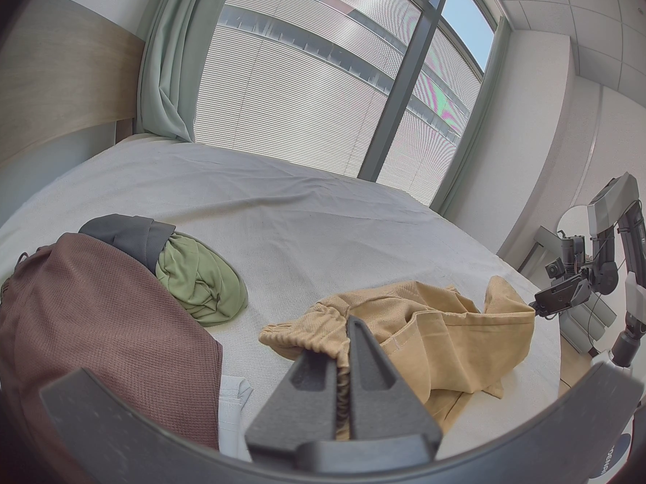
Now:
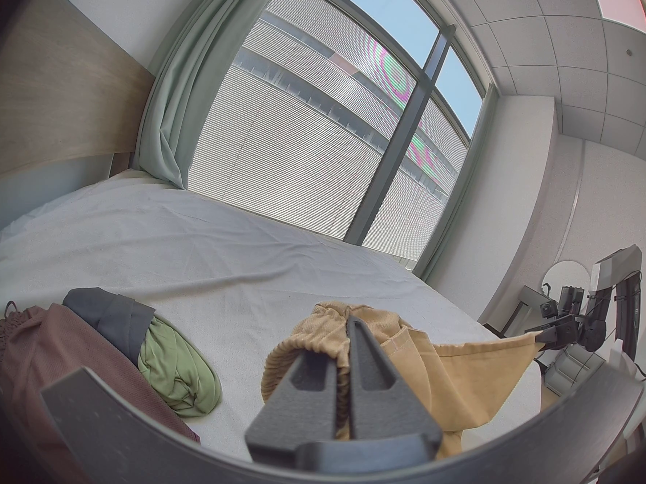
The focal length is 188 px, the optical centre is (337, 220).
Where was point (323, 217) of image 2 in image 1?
[336, 159]
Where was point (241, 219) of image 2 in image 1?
[253, 162]
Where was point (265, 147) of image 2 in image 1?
[268, 92]
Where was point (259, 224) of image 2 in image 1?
[271, 166]
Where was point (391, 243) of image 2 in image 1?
[405, 183]
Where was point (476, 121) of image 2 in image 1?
[488, 55]
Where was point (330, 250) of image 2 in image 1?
[345, 183]
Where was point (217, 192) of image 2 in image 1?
[225, 143]
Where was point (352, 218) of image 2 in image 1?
[364, 158]
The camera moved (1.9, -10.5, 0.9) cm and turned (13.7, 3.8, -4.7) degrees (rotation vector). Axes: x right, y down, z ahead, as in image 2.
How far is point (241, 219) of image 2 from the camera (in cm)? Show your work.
In image 1: (253, 162)
Lens distortion: too large to triangulate
Estimated depth ≈ 85.7 cm
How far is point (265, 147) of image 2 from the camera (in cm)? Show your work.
In image 1: (268, 92)
Lens distortion: too large to triangulate
Estimated depth ≈ 103.4 cm
